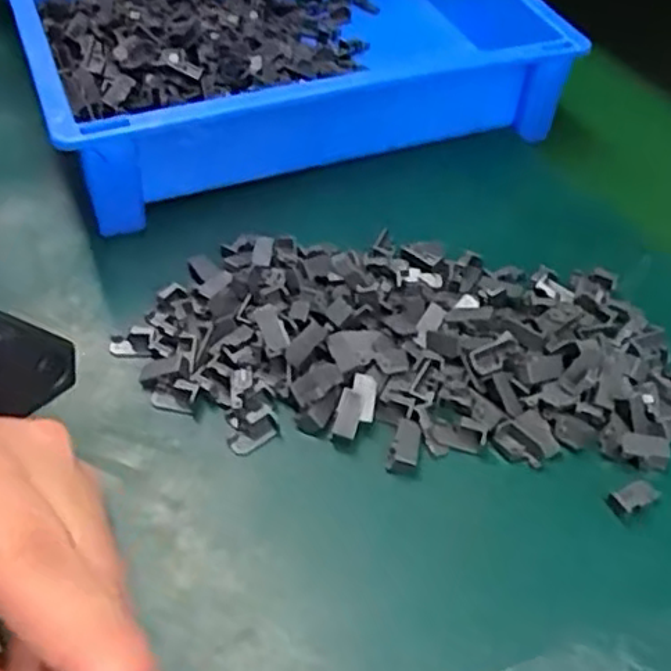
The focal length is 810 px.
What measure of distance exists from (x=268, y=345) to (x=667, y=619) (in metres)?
0.20

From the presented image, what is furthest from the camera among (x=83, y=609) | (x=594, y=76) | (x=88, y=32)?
(x=594, y=76)

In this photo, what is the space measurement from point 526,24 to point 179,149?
0.821ft

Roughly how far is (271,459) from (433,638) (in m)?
0.10

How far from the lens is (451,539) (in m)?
0.33

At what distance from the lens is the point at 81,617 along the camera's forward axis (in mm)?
153

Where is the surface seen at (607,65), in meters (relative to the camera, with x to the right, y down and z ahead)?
(0.201, -0.198, 0.581)

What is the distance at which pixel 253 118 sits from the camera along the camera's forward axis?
0.41 meters

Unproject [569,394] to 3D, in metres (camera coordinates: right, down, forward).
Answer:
(0.104, 0.026, 0.363)

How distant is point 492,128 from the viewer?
0.51 m

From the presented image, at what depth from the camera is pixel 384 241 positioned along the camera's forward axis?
431 mm

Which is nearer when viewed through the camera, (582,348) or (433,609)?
(433,609)

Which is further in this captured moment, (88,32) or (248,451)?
(88,32)

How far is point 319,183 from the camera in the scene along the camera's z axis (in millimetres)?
455

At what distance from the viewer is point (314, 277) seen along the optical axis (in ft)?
1.31

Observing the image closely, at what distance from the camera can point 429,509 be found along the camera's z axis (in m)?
0.34

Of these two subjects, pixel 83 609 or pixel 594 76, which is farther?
pixel 594 76

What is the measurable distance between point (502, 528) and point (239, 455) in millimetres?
114

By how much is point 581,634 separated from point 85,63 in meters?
0.40

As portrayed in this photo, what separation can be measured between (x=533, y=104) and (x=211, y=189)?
21.1 centimetres

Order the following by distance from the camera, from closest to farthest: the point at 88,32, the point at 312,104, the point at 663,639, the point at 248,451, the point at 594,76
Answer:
1. the point at 663,639
2. the point at 248,451
3. the point at 312,104
4. the point at 88,32
5. the point at 594,76

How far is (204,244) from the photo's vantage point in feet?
1.38

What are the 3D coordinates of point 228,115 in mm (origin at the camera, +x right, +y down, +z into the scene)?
(-55, -112, 407)
